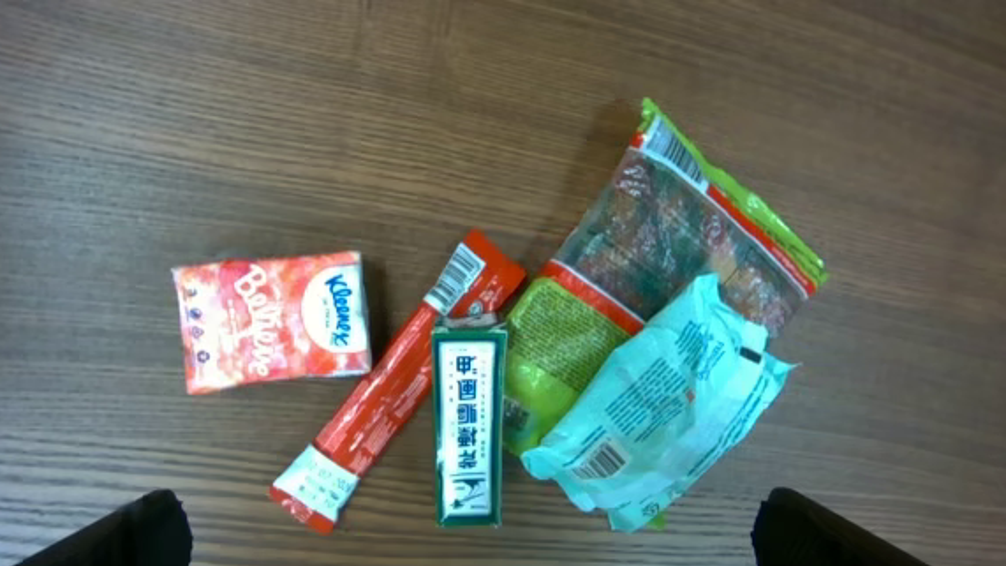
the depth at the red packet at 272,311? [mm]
225 millimetres
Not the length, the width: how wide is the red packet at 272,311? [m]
0.048 metres
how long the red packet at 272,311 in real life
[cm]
7.1 centimetres
